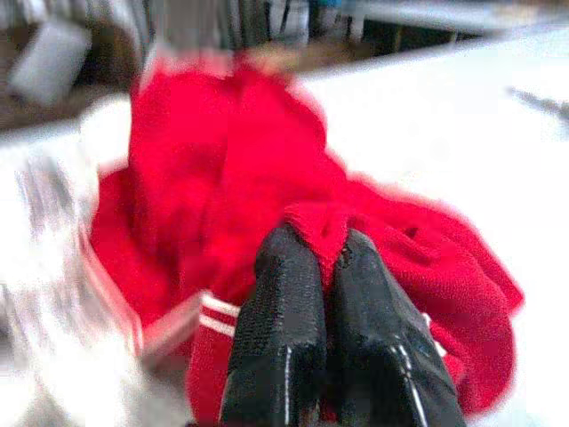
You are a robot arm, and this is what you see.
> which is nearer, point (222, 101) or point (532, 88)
point (222, 101)
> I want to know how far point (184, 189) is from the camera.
around 189 millimeters
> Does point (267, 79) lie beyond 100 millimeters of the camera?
yep
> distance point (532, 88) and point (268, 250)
around 596 millimeters
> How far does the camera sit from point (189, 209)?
around 180 millimeters
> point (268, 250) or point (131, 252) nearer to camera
point (268, 250)
